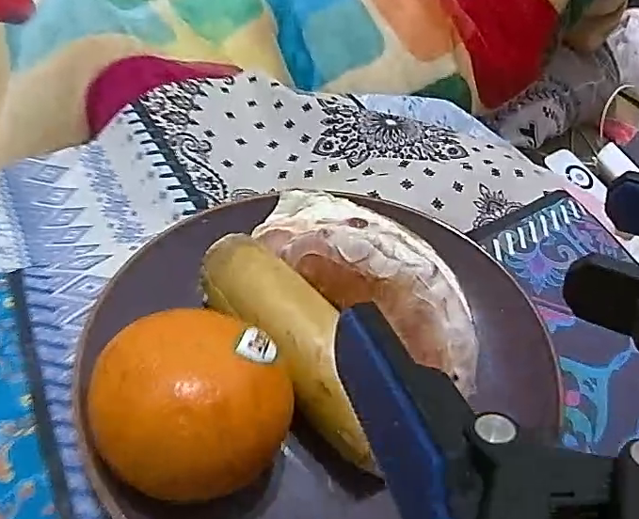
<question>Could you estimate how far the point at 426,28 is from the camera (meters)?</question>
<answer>0.56m</answer>
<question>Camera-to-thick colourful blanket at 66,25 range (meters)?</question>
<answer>0.39m</answer>
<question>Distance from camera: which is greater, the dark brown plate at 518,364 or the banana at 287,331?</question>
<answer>The dark brown plate</answer>
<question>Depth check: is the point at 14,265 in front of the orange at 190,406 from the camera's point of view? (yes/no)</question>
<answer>No</answer>
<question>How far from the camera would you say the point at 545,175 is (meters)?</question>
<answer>0.36m</answer>
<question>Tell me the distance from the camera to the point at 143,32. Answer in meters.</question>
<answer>0.45m</answer>
